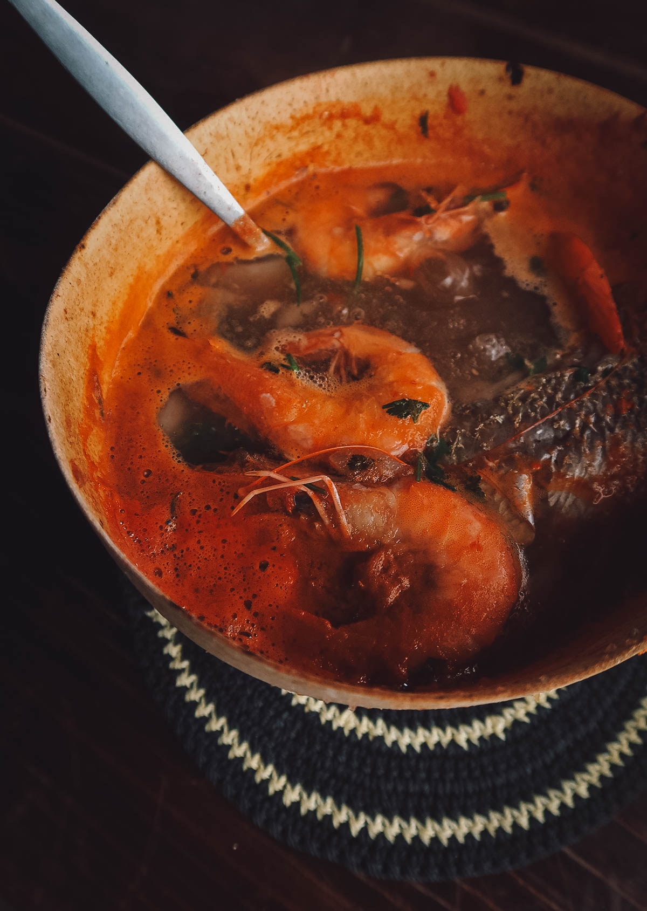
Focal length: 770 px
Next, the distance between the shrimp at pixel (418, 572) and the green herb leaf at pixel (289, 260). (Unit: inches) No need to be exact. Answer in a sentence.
They're about 5 in apart.
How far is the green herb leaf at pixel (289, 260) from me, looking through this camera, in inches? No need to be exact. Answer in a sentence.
It's roughly 10 in from the lens.
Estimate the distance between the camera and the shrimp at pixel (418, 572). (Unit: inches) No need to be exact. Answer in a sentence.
The shrimp at pixel (418, 572) sits about 9 in away.
